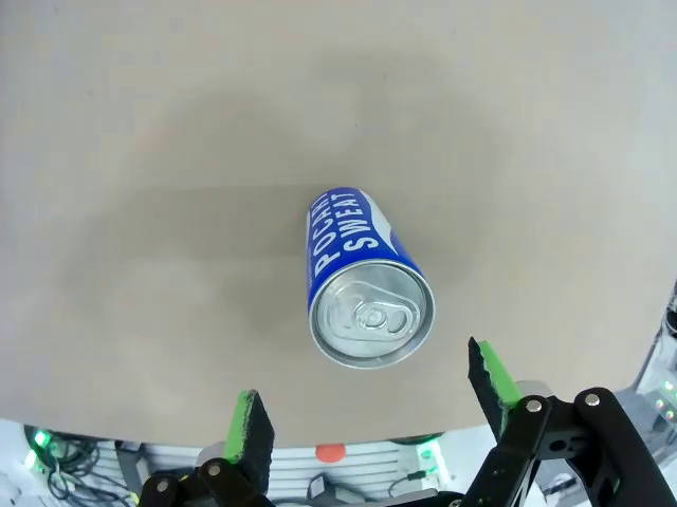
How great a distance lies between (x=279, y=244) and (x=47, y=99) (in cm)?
21.9

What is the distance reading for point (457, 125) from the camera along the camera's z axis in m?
0.248

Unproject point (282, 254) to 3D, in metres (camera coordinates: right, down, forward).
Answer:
(-0.042, -0.005, 0.281)

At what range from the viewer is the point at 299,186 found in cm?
26.0

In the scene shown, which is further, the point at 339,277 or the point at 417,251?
the point at 417,251

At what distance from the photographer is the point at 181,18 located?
20.3 cm

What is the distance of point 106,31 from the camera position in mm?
198

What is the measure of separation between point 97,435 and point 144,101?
38.0cm

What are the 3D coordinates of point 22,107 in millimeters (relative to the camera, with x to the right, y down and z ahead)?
(-250, -121, 210)

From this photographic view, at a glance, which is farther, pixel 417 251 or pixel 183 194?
pixel 417 251

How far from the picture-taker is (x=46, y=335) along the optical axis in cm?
29.9

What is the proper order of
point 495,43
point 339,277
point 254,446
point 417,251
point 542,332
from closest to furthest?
1. point 254,446
2. point 339,277
3. point 495,43
4. point 417,251
5. point 542,332

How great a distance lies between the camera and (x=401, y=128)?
24.7 cm

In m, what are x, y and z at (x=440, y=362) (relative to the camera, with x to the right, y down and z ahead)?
(0.093, 0.094, 0.338)

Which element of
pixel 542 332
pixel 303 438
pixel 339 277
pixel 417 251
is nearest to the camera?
pixel 339 277

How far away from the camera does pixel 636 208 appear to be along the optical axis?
0.932 ft

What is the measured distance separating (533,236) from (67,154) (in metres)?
0.376

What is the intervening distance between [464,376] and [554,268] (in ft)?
0.438

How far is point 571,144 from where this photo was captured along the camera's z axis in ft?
0.842

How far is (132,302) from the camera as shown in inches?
11.41

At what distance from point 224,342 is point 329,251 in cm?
19.3

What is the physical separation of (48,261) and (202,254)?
0.497ft

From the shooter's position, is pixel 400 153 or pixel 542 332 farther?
pixel 542 332
